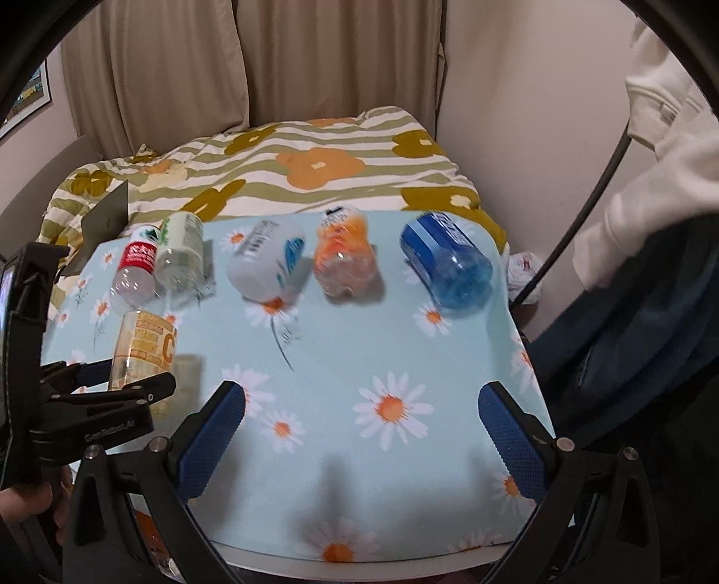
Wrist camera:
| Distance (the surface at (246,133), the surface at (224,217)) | 76.9 cm |
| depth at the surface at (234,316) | 27.0 cm |
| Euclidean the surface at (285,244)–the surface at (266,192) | 53.8 cm |
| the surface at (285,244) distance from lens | 25.9 cm |
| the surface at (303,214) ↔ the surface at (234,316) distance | 17.7 cm |
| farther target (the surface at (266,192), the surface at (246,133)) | the surface at (246,133) |
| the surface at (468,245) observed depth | 24.6 cm |
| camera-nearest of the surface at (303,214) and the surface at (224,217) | the surface at (303,214) |
